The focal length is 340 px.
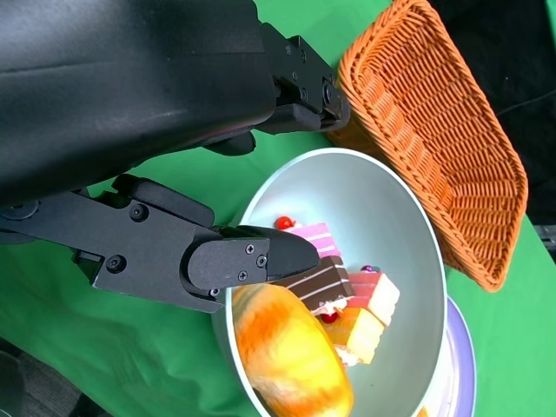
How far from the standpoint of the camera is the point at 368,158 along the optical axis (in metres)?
0.273

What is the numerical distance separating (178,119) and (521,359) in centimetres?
66.4

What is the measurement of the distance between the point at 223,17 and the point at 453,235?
0.309 metres

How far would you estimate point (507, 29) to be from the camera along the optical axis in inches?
28.07

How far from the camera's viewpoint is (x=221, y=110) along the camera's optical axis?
84 mm

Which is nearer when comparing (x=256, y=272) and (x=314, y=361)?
(x=256, y=272)

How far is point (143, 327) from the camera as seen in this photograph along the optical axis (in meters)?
0.247

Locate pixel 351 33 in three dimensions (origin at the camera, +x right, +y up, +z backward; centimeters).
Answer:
(8.6, 22.4, -43.2)

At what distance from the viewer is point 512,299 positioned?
55.2cm

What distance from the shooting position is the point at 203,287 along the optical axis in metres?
0.116

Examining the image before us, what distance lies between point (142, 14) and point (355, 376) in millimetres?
284

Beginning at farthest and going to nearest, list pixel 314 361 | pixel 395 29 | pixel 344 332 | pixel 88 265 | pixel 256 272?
pixel 395 29 > pixel 344 332 > pixel 314 361 > pixel 256 272 > pixel 88 265

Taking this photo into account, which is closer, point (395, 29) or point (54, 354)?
point (54, 354)

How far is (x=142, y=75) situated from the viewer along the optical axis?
0.225 ft

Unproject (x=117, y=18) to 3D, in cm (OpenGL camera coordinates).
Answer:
(-3.2, 3.7, -6.5)

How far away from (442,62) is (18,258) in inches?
18.34

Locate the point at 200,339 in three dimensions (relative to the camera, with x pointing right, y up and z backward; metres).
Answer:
(-0.066, -0.102, -0.269)

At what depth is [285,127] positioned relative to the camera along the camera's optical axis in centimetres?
15.4

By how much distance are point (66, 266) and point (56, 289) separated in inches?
0.63

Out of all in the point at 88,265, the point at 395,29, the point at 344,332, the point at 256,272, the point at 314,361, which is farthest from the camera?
the point at 395,29

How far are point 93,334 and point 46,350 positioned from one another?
0.027 metres

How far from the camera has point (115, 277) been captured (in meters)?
0.097

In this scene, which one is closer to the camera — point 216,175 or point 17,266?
point 17,266
